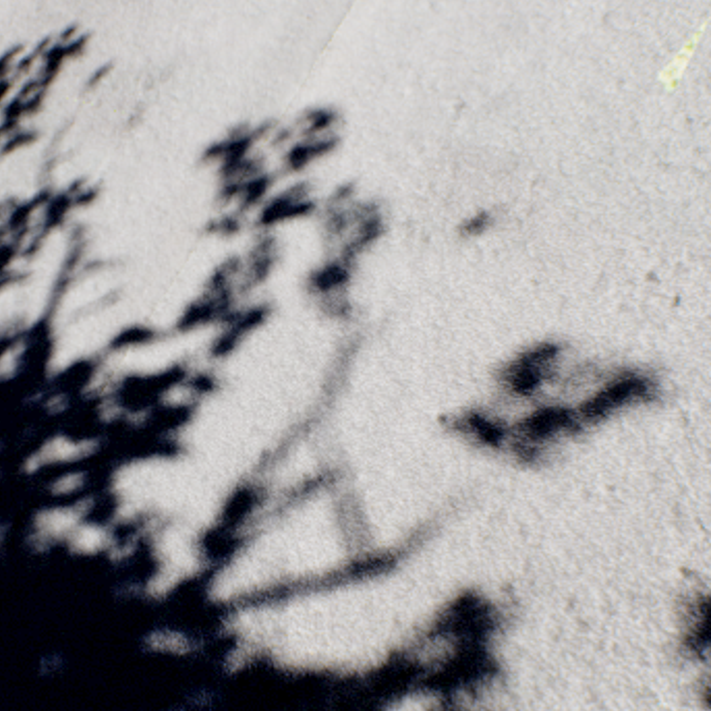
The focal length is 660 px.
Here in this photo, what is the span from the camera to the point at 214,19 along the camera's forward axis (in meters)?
4.85

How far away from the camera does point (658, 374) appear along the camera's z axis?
321cm

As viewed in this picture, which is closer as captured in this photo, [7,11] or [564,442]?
[564,442]

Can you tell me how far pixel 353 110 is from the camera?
4.21m

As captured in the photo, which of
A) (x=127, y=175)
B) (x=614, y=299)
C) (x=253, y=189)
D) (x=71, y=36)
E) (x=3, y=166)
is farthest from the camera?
(x=71, y=36)

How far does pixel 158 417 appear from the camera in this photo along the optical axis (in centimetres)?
353

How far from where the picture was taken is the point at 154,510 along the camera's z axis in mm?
3299

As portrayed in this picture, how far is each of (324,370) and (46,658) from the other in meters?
2.05

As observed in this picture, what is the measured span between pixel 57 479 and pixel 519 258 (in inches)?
108

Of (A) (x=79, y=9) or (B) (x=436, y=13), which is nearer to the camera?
(B) (x=436, y=13)

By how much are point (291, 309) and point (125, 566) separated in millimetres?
1634

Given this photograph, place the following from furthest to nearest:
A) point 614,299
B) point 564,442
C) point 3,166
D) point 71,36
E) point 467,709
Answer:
point 71,36
point 3,166
point 614,299
point 564,442
point 467,709

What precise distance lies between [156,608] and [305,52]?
358 cm

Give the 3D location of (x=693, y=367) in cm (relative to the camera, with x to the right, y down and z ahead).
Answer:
(141, 7, 320)

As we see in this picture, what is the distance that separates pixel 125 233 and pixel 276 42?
5.50 ft

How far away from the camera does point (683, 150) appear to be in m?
3.68

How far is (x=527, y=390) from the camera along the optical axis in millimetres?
3272

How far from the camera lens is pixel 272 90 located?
4431 millimetres

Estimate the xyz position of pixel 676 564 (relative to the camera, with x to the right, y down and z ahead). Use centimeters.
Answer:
(123, 84, 287)

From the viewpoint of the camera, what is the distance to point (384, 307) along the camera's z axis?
11.8 feet

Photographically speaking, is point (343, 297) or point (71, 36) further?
point (71, 36)

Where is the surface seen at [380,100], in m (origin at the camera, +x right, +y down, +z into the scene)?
(0.11, -1.52, 4.20)

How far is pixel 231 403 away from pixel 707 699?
7.71 ft
